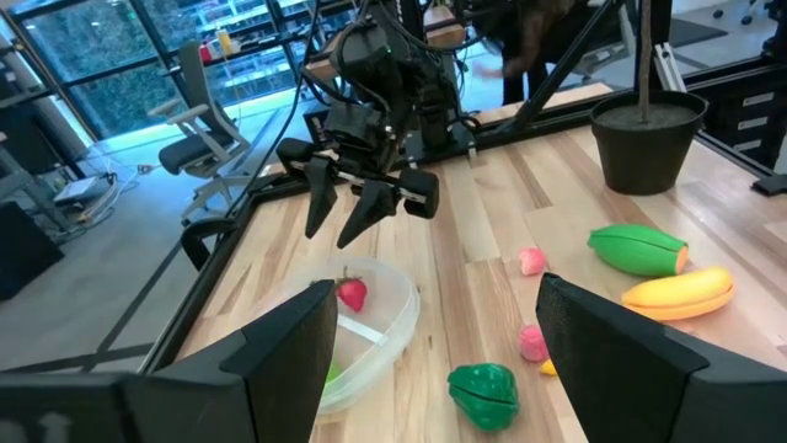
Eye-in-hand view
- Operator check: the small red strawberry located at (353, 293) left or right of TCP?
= left
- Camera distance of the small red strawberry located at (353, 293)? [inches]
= 17
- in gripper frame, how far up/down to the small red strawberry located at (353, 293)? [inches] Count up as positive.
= -7
